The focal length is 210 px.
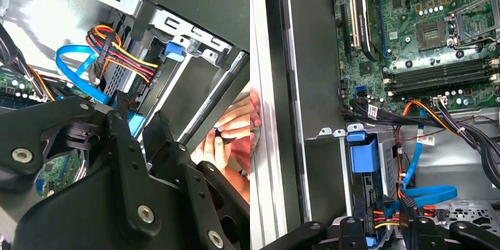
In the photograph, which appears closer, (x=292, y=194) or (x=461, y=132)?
(x=292, y=194)

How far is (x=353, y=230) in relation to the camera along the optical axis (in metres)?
0.102

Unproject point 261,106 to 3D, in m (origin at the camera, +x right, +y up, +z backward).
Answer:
(-0.246, 0.039, -0.441)

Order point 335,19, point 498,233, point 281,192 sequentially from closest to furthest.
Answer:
point 498,233 < point 335,19 < point 281,192

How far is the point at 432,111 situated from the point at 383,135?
8.0cm

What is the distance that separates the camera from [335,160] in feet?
1.051

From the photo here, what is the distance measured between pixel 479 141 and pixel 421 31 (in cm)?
19.0

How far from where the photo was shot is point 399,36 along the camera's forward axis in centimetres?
33.5

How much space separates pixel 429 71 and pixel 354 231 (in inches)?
10.54

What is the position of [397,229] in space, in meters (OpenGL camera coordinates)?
(0.027, -0.122, -0.241)

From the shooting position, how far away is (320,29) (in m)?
0.302

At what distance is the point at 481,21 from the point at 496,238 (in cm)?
30.1

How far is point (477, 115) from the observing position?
306 mm

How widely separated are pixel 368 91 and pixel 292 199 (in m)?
0.208

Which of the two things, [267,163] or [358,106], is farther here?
[267,163]

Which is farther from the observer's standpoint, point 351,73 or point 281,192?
point 281,192

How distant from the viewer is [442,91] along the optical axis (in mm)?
311

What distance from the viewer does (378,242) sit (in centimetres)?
20.3

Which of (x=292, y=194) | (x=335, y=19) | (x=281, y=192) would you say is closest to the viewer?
(x=292, y=194)

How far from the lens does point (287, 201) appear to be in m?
0.209

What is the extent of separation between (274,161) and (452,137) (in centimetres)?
35.7

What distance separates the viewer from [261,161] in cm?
44.4

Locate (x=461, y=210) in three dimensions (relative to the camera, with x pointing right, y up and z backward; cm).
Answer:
(12.9, -12.9, -31.0)
